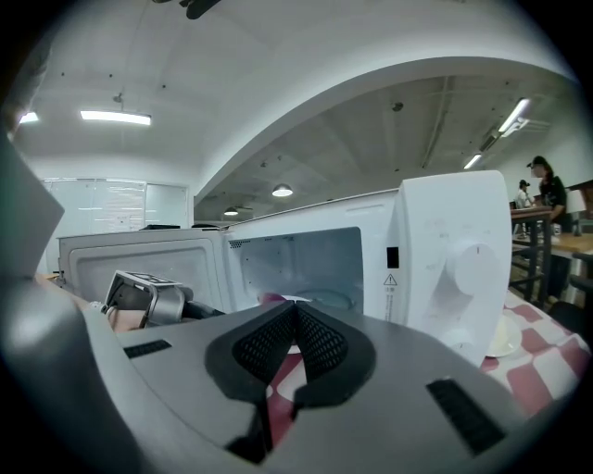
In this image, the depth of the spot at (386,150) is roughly 116.3 inches.
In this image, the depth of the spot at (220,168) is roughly 73.8 inches.
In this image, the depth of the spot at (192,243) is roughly 9.7 inches.
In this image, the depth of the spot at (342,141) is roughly 109.2 inches.
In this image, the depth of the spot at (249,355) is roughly 2.3 inches.
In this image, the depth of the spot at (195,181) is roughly 103.9 inches.
